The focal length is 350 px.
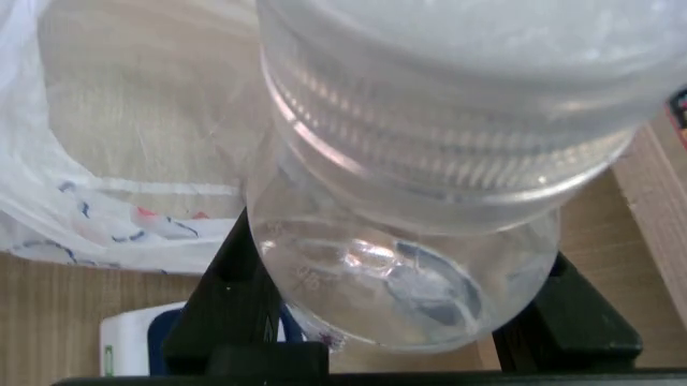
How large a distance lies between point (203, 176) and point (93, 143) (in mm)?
85

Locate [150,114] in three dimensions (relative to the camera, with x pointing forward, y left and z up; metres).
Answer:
(0.301, 0.166, 0.067)

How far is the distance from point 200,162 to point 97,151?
0.256 ft

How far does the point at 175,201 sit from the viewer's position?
291 millimetres

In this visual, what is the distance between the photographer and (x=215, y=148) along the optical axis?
0.329 metres

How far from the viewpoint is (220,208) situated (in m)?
0.312

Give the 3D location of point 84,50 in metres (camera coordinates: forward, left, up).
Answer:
(0.277, 0.206, 0.113)

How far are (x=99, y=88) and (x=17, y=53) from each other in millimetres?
100

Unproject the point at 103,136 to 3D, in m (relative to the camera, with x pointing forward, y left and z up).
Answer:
(0.271, 0.187, 0.043)

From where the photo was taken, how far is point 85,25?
0.276 m

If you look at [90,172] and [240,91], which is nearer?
[90,172]

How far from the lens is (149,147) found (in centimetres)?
29.2

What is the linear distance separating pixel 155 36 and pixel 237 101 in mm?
89

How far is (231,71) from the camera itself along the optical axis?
350 millimetres

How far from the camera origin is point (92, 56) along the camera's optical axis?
281 millimetres

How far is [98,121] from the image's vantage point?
0.273 meters

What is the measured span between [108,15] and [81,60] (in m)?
0.045

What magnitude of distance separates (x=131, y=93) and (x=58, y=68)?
5.0 cm

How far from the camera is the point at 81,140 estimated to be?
0.260 m
